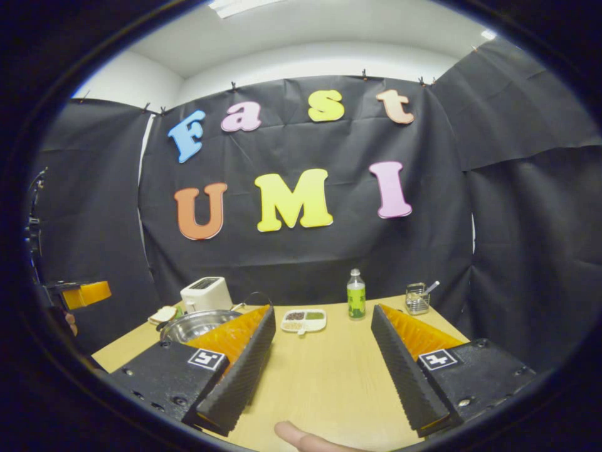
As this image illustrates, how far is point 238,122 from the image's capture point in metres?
0.923

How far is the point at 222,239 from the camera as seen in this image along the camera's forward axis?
94.2 centimetres

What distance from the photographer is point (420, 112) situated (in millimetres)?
805

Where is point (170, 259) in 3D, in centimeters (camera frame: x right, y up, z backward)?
(-70.7, -19.5, -91.3)

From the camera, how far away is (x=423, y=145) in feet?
2.705

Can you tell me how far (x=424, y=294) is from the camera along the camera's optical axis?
556 mm

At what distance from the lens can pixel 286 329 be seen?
59.8 centimetres

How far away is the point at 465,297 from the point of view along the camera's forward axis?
31.37 inches

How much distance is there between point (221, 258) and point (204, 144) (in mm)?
682

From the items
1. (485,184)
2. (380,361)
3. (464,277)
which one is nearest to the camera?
(380,361)

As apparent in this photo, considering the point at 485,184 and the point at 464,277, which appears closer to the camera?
the point at 485,184

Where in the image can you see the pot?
(192,324)

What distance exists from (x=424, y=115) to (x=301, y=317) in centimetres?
127.2

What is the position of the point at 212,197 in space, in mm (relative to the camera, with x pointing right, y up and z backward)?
(-446, 162, -936)

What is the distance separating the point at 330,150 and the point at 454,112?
2.485ft

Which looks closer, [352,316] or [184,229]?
[352,316]

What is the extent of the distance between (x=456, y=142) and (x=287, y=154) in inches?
36.02

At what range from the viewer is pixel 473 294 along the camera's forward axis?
0.741 metres
